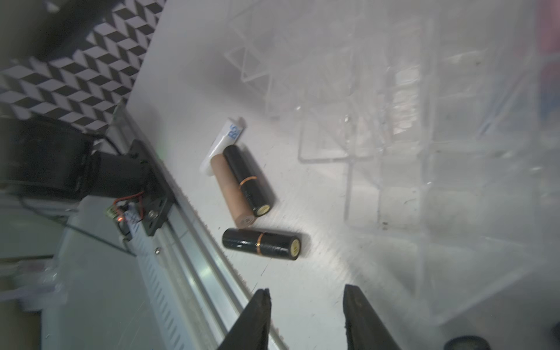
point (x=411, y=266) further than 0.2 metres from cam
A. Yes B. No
B
